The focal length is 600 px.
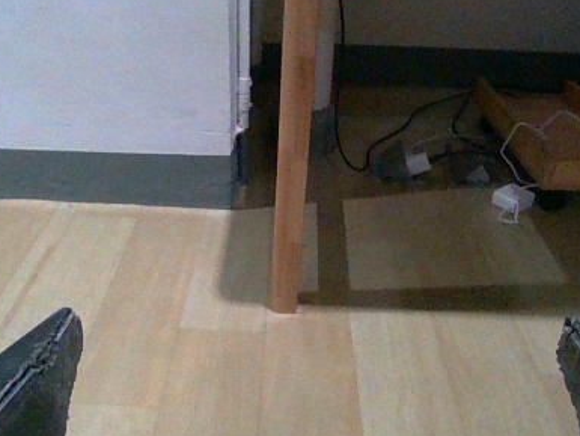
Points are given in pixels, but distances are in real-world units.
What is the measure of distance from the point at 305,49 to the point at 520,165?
2.364 feet

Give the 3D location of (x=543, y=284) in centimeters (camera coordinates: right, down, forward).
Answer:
(40.3, 10.6, 97.5)

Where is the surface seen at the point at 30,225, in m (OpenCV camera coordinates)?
(-0.454, 0.013, 1.033)

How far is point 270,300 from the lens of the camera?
89.6 cm

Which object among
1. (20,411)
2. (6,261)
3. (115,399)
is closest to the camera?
(20,411)

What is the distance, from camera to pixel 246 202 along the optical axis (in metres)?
1.132

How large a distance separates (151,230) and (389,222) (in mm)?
427

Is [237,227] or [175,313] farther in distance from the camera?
[237,227]

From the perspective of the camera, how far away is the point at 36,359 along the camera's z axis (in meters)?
0.083

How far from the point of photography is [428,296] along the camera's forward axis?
3.076 feet

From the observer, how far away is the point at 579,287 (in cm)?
97.1

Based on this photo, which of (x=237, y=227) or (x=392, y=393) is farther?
(x=237, y=227)

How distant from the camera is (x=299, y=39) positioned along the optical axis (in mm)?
686

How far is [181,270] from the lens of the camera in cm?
95.7

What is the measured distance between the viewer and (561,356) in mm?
102

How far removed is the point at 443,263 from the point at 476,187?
0.279m

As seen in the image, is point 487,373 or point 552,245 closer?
point 487,373

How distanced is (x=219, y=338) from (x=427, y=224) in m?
0.464

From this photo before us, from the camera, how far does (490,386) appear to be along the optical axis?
0.787 m

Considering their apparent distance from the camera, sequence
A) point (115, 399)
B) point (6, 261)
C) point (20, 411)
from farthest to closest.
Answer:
point (6, 261) → point (115, 399) → point (20, 411)

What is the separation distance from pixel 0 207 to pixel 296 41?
0.688m

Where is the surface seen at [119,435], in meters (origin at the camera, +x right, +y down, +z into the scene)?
(-0.201, 0.255, 0.702)

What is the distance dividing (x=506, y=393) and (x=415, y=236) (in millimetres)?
355
